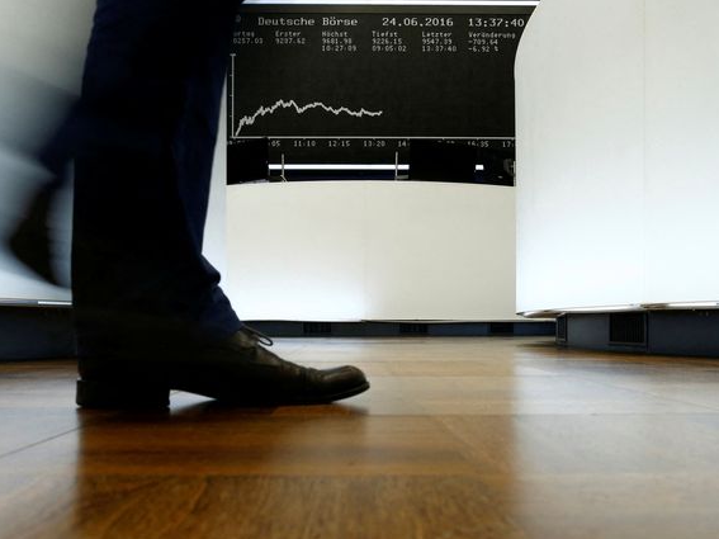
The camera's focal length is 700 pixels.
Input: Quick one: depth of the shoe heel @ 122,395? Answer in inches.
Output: 28.5 inches.
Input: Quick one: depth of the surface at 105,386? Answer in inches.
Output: 28.5 inches.
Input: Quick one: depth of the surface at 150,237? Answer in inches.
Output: 27.4 inches.
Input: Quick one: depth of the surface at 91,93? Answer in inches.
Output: 27.5 inches.
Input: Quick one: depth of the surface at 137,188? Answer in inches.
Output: 27.3 inches.
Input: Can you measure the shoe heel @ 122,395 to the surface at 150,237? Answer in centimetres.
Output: 16.6 centimetres.
